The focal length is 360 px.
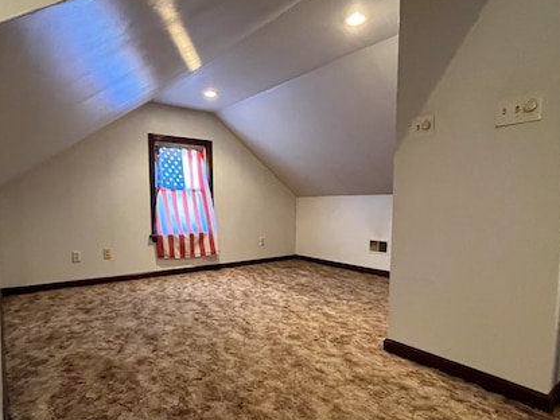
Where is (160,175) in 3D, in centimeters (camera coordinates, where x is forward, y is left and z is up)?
(430, 146, 40)

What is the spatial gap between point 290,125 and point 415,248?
102 inches

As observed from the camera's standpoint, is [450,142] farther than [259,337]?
No

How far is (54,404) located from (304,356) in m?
1.25

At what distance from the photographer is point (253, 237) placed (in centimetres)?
513

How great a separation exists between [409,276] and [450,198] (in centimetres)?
46

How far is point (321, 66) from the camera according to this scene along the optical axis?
10.8 ft

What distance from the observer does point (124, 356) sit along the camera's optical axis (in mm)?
1946

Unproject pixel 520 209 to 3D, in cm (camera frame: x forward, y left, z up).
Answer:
(163, -103, -1)

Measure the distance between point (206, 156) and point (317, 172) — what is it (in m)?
1.45

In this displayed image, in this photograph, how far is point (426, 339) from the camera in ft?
6.31

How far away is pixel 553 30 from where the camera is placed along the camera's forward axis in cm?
156

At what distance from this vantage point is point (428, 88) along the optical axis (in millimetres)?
1937

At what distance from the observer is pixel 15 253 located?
334 cm

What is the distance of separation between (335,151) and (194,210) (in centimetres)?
186

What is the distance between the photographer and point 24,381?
162cm

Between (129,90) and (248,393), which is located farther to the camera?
(129,90)

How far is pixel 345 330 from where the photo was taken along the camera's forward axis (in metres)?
2.43

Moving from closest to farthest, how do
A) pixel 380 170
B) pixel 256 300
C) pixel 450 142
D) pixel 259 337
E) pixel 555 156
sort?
pixel 555 156, pixel 450 142, pixel 259 337, pixel 256 300, pixel 380 170

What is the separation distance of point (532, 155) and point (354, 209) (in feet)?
10.6

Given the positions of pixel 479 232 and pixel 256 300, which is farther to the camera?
pixel 256 300

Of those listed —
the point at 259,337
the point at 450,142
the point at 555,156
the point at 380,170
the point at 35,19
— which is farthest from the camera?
the point at 380,170

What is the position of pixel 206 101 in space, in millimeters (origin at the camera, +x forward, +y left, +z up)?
(4221, 868, 1236)
